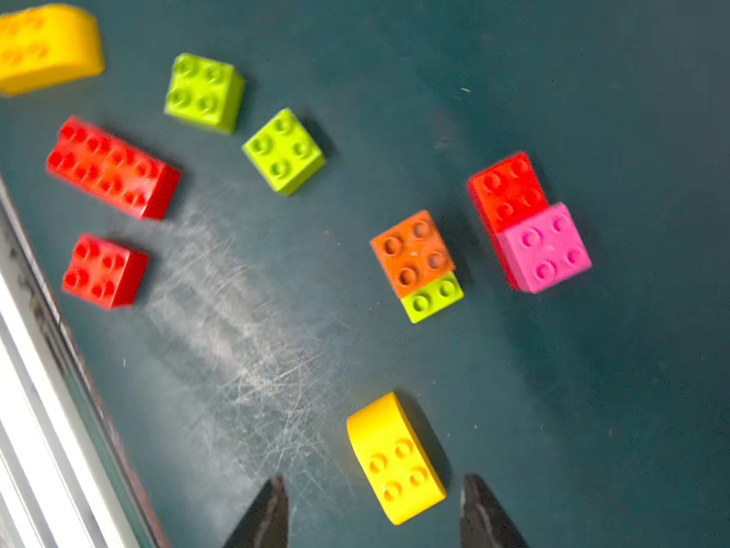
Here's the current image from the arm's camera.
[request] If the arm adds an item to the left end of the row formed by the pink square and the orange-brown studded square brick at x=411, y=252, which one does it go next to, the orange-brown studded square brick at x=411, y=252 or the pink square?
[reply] the orange-brown studded square brick
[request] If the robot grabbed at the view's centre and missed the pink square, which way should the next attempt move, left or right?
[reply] right
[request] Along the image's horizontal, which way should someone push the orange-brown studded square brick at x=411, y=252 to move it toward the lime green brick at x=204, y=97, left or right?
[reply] left
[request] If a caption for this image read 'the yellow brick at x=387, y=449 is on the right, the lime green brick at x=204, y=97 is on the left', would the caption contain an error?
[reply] no
